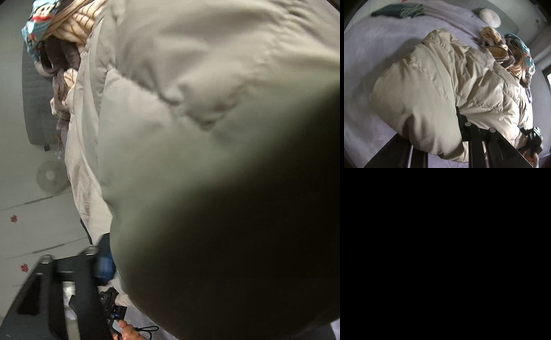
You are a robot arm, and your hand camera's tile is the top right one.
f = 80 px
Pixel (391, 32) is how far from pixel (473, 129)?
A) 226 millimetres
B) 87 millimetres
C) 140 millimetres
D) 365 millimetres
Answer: D
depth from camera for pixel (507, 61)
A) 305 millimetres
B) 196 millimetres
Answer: A
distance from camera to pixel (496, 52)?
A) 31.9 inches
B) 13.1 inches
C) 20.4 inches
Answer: B
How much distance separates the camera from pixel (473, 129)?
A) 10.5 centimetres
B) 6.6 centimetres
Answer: B
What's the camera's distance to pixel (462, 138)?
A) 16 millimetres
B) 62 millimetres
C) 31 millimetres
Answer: B
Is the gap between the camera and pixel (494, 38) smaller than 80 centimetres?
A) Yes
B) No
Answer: A
